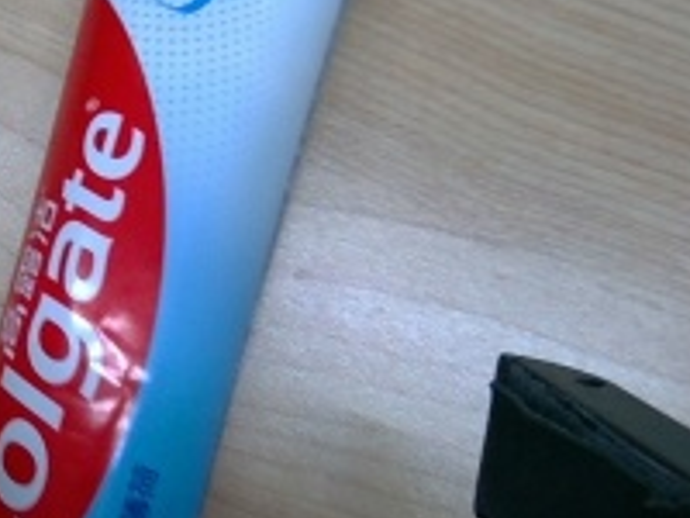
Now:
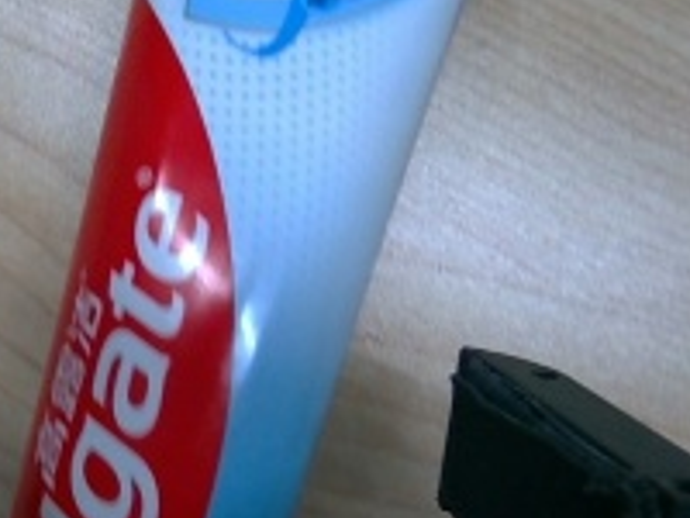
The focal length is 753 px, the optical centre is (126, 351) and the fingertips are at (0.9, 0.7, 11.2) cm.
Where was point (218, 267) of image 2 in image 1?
[152, 165]
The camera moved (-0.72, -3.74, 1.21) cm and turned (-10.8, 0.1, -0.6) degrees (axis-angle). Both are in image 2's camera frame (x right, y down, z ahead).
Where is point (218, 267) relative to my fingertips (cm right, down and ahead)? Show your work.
Same point in image 1: (152, 165)
Lens distortion: small
Corrected for the turn = (152, 165) rotated by (10.8, -0.1, 0.6) degrees = (155, 5)
Shift in y = 5 − 267 = -262 px
Pixels from centre = 5 − 351 = -346 px
Depth = (focal length × move down − pixels from centre × move ahead) / shift = (753 × (-3.74) − (-346) × 1.21) / (-262) = (-2816.22 − (-418.66)) / (-262) = -2397.56 / (-262) = 9.2 cm
Right of the camera = (x − centre x) × depth / focal length = (218 − 126) × 9.2 / 753 = 1.1 cm
Down from the camera = (y − centre y) × depth / focal length = (267 − 351) × 9.2 / 753 = -1.0 cm
From the fingertips = (right, down, depth) − fingertips = (1.1, -1.0, 9.2) − (0.9, 0.7, 11.2) = (0.2, -1.7, -2.0) cm
Would the fingertips close on that exact spot? no
